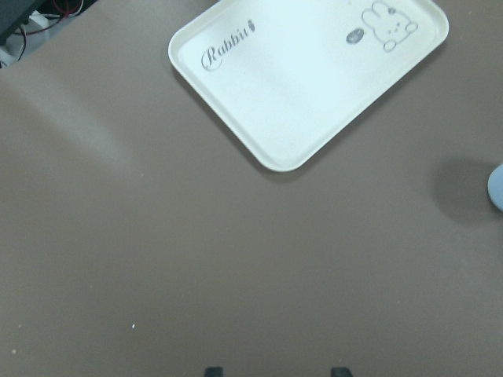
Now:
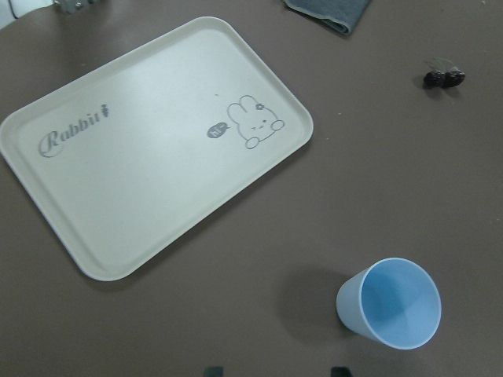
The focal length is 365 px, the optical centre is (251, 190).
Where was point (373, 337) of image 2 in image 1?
out of view
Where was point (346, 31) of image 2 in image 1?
out of view
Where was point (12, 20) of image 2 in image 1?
out of view
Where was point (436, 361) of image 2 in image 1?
out of view
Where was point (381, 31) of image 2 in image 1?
out of view
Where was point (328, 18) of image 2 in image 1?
out of view
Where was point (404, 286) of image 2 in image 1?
out of view
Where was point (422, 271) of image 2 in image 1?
out of view
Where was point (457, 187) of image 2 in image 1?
out of view
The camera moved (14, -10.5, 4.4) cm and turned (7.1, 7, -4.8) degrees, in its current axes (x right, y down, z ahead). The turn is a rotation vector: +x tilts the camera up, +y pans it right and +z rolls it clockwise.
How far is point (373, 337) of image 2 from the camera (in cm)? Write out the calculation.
In image 1: out of view, so can't triangulate
Depth ~ 31.9 cm
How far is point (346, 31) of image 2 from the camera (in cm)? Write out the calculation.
In image 1: out of view, so can't triangulate
Depth ~ 51.8 cm
